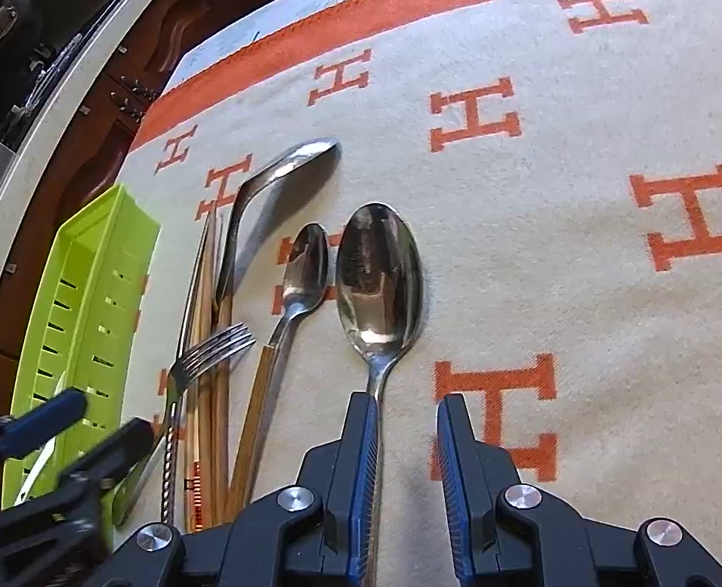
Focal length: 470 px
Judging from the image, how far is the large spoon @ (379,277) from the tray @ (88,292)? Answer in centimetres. The distance separating the large spoon @ (379,277) and the tray @ (88,292) is roughly 20.2 centimeters.
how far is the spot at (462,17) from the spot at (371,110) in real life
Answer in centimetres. Measured in 3D, the distance from the spot at (371,110) to the spot at (462,17) is 9.2 centimeters.
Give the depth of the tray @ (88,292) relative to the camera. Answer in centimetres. From the viewpoint of this photo, the tray @ (88,292) is 26.5 centimeters away.
